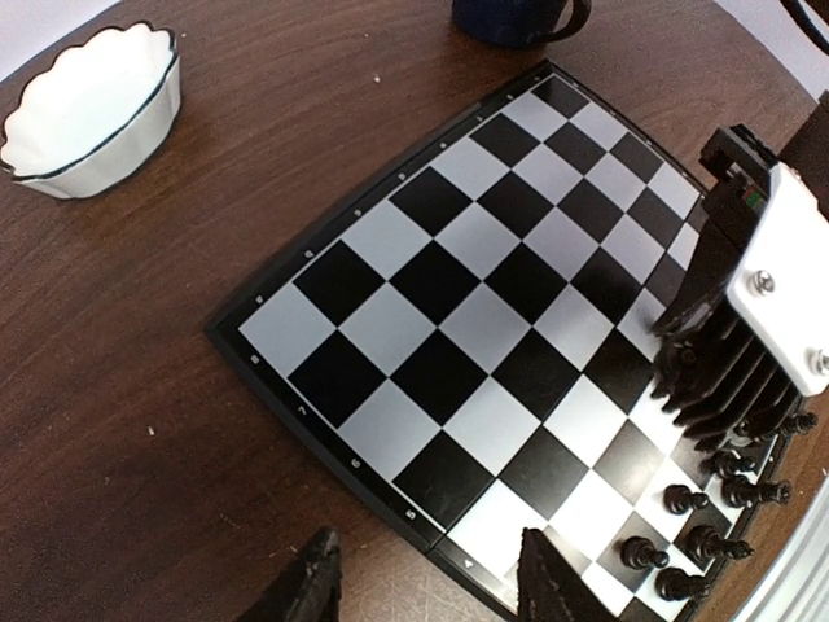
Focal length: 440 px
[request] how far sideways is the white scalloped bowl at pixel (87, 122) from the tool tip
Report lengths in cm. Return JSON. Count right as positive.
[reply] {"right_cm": -24.3}
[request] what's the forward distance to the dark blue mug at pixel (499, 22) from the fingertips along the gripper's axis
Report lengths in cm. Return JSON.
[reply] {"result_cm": 26.0}
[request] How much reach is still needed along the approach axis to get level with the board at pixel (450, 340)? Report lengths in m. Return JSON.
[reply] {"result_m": 0.112}
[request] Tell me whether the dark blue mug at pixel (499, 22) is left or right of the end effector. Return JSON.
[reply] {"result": "right"}
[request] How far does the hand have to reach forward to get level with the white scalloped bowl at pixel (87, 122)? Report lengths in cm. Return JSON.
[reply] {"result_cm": 19.6}
